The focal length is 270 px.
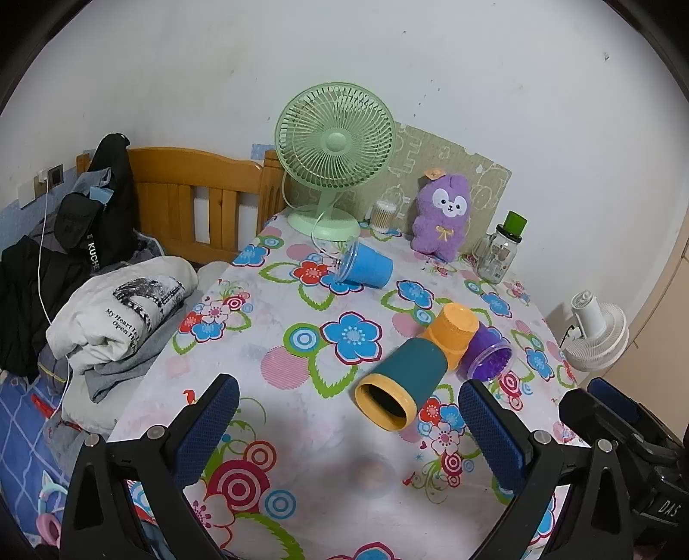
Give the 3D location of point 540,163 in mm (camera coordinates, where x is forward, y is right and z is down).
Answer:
(519, 543, -382)

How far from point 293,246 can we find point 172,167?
50.7cm

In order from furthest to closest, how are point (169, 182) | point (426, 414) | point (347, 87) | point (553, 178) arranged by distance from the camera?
1. point (169, 182)
2. point (553, 178)
3. point (347, 87)
4. point (426, 414)

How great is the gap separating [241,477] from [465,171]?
752 mm

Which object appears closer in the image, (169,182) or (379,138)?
(379,138)

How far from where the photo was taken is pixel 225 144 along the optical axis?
22.93 inches

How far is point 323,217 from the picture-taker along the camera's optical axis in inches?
22.94

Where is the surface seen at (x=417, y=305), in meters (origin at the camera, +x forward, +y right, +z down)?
(0.447, 0.122, 0.010)

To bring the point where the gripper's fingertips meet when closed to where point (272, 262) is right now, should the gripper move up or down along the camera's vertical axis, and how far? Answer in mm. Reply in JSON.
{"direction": "up", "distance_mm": 99}

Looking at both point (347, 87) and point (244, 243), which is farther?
point (244, 243)

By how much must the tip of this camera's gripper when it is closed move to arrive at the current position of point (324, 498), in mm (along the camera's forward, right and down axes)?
(55, -19, 141)

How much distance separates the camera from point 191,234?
0.733 meters

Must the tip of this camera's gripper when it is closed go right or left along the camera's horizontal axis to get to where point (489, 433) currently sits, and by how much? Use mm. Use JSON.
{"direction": "right", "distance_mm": 53}

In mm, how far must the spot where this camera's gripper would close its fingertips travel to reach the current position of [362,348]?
215

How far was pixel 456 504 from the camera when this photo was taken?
0.635 feet

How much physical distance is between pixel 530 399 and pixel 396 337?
24.9 cm

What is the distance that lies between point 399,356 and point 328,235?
36.0cm

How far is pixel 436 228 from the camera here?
585 mm

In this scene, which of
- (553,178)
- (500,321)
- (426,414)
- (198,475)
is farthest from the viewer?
(553,178)

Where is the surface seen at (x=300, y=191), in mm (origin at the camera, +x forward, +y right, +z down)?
(665, -124, -294)

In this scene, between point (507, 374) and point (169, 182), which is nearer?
point (507, 374)

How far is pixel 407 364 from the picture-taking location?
0.262 m

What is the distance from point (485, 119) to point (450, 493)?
0.754 meters

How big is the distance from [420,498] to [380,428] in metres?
0.090

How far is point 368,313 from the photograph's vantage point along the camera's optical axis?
400mm

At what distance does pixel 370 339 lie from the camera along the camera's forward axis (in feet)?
1.177

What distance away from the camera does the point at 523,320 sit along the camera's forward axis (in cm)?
51.0
